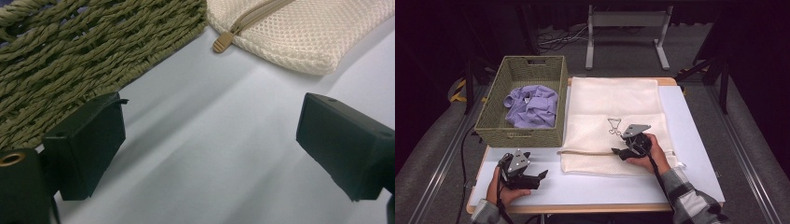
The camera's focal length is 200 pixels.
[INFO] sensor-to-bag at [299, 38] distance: 158 millimeters
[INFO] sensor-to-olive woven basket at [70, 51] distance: 107 millimeters
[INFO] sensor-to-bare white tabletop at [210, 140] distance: 123 millimeters
